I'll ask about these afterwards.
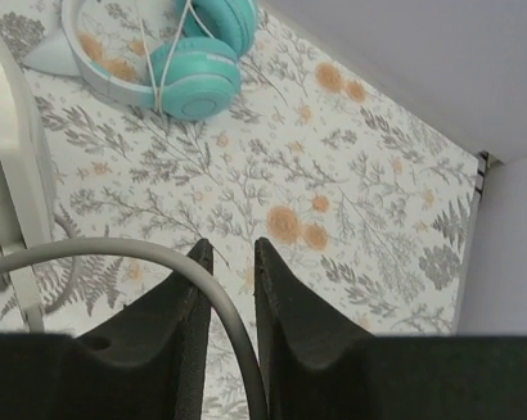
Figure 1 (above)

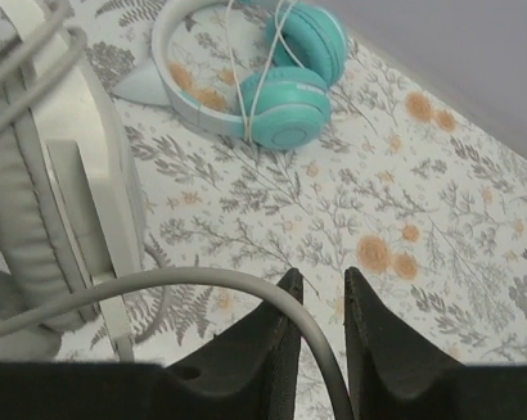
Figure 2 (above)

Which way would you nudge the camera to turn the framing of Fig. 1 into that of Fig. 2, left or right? left
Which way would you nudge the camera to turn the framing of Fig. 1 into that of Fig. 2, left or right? left
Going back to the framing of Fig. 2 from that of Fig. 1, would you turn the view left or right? left
